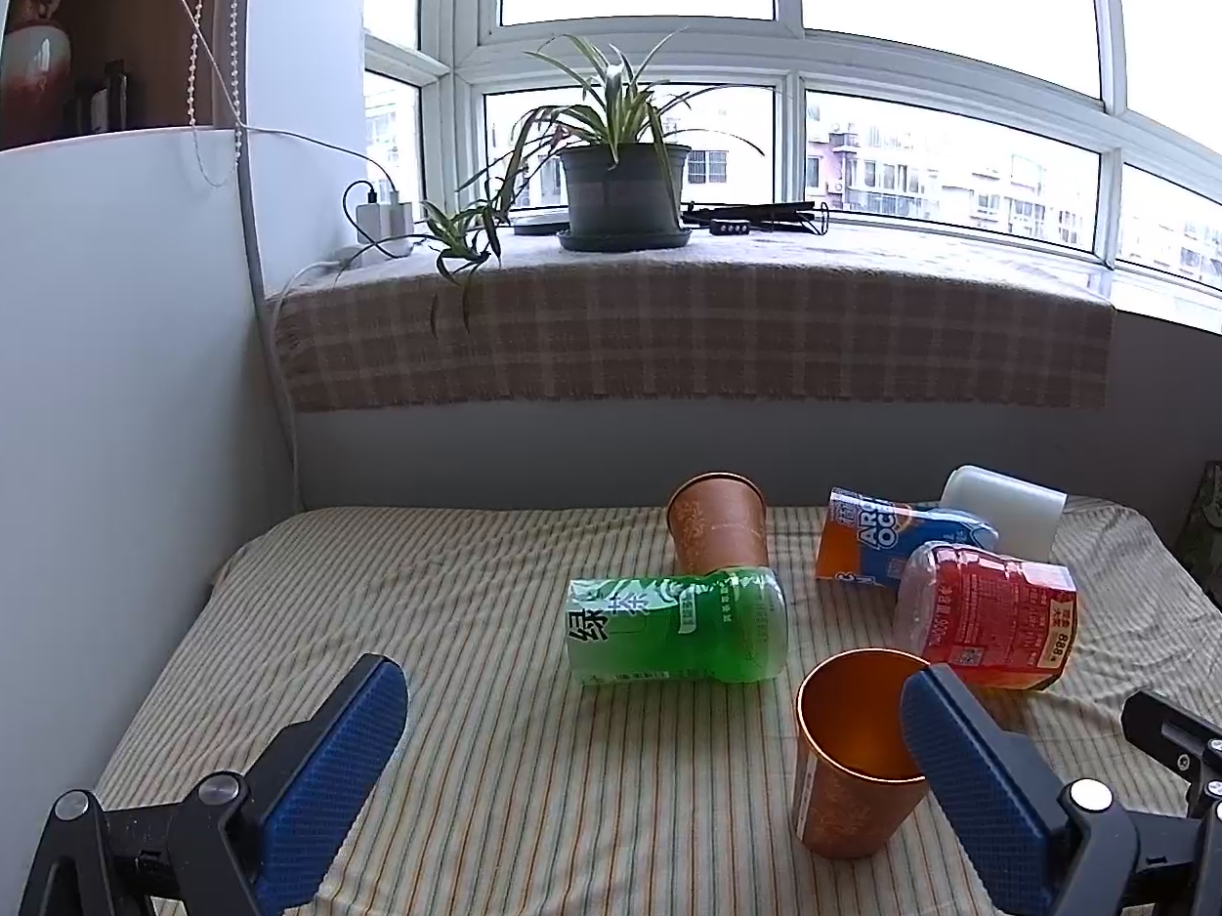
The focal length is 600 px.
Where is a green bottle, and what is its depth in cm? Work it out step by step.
Pixel: (719, 624)
Endpoints: (566, 625), (786, 625)
Span in the image = 786 - 566 = 220 px
Actual span ≈ 11.6 cm
Distance from the camera = focal length · actual span / span in the image = 600 · 11.6 / 220 = 31.6 cm
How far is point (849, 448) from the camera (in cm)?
59.1
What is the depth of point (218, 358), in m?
0.467
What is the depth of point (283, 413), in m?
0.572
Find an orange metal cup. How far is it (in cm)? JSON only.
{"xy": [860, 782], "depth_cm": 18.9}
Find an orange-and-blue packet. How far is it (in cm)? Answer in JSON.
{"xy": [870, 540], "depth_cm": 37.6}
